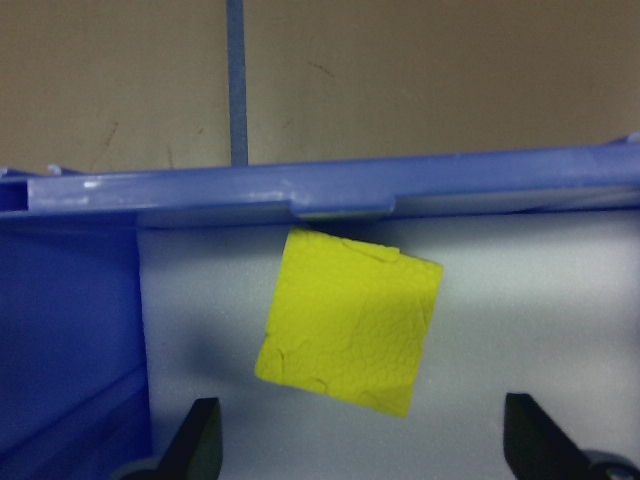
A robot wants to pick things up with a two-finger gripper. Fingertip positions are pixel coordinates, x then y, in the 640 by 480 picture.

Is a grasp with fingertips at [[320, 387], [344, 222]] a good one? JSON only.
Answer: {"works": false, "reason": "blocked"}

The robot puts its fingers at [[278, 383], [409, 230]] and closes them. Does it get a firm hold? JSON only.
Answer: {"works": false, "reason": "blocked"}

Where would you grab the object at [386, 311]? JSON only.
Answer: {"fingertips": [[260, 278], [436, 323]]}

